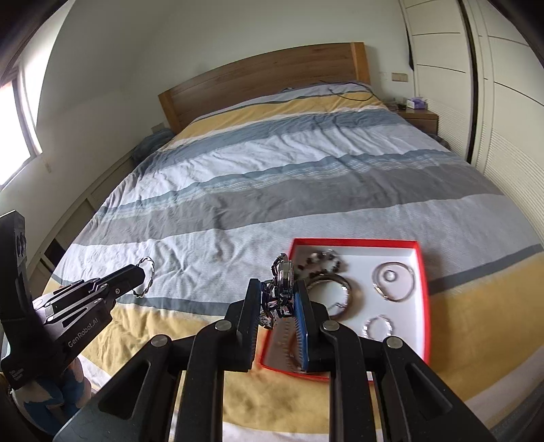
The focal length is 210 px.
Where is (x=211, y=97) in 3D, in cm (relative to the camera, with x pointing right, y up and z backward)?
(-57.3, 117.5, -150.2)

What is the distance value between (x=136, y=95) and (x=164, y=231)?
1984 millimetres

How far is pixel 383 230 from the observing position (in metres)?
0.348

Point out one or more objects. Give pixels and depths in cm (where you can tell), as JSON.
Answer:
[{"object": "nightstand", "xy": [420, 119], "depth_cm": 117.4}, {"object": "silver bangle", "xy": [394, 280]}, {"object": "metal link watch", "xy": [284, 272], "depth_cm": 11.2}, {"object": "bead bracelet", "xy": [323, 261]}, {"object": "window", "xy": [20, 119]}]

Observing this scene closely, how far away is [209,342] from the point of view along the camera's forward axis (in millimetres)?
63

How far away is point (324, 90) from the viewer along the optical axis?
120.3cm

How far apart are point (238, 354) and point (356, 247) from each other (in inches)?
11.58

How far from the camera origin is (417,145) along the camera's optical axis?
56.1cm

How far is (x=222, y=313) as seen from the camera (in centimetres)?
31.6

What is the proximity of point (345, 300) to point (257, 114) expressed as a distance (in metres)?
1.307

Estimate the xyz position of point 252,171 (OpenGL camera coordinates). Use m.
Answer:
(-0.080, 0.191, -0.648)

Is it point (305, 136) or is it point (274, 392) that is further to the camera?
point (305, 136)

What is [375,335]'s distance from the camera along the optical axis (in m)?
0.236

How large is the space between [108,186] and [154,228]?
1481 mm

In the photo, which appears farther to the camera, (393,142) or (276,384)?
(393,142)

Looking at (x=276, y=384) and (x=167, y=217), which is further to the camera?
(x=167, y=217)

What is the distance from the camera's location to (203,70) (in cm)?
134.5

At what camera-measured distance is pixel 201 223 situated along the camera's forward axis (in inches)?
19.63
